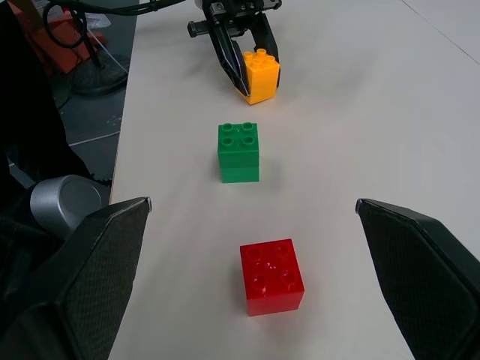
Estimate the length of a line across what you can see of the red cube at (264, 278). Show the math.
Actual span ≈ 3.0 cm
Endpoints: (244, 281), (300, 273)
Apparent span = √((300 − 244)² + (281 − 273)²) = 57 px
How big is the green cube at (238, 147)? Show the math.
Actual span ≈ 4.6 cm
Endpoints: (238, 124), (238, 182)
Apparent span = 182 − 124 = 58 px
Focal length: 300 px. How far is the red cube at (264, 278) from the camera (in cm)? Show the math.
Depth = focal length × actual span ÷ apparent span = 300 × 3.0 ÷ 57 = 15.8 cm
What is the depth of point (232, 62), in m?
0.275
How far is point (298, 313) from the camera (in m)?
0.174
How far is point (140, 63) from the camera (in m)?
0.368
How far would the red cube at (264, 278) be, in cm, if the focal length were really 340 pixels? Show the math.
Depth = focal length × actual span ÷ apparent span = 340 × 3.0 ÷ 57 = 17.9 cm
